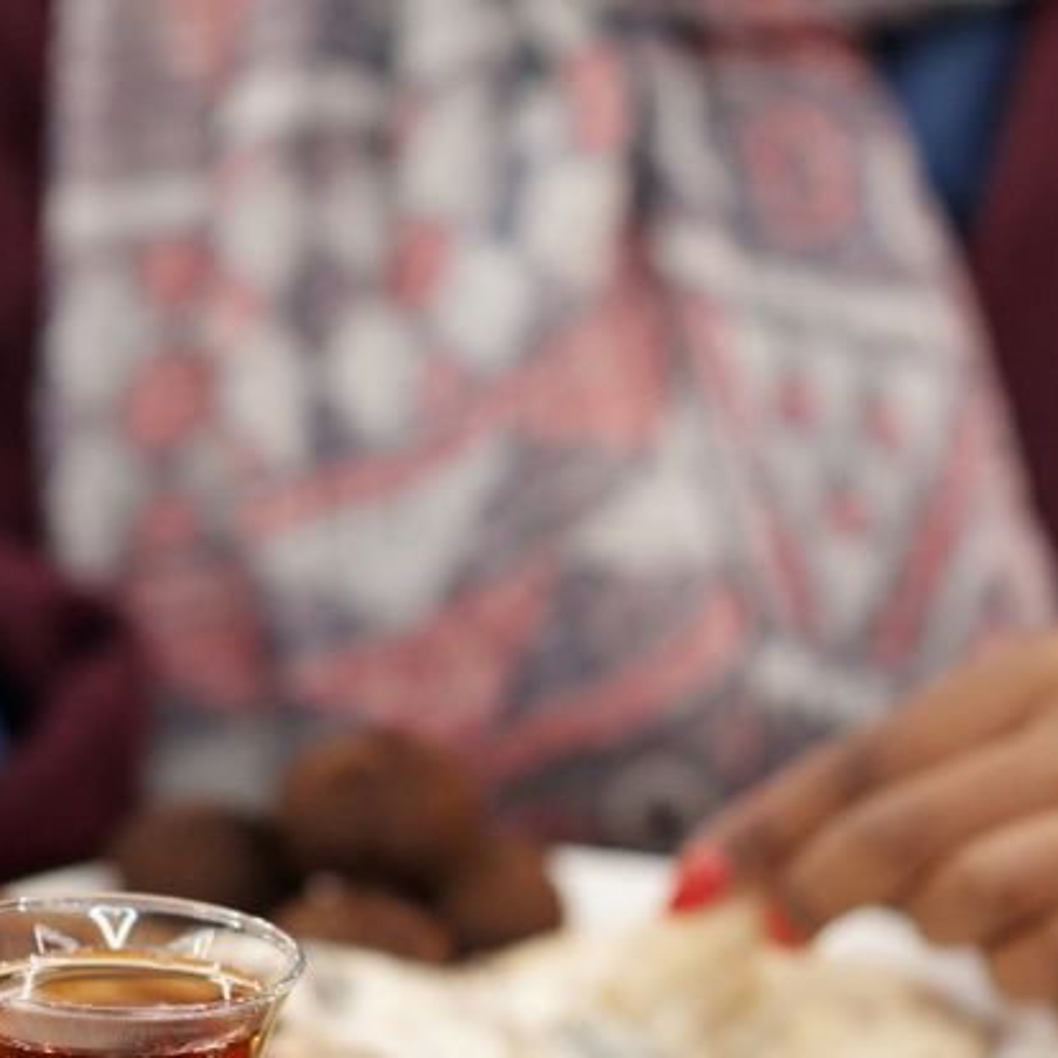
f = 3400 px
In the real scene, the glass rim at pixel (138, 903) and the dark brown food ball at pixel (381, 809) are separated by 24 centimeters, point to point.
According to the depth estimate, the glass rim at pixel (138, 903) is 57 centimeters from the camera.
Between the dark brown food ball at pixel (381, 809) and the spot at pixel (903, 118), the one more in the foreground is the dark brown food ball at pixel (381, 809).
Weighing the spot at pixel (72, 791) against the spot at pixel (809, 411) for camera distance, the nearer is the spot at pixel (72, 791).
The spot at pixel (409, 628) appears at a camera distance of 99 centimeters.
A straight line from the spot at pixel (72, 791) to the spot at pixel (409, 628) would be 16 centimeters long.
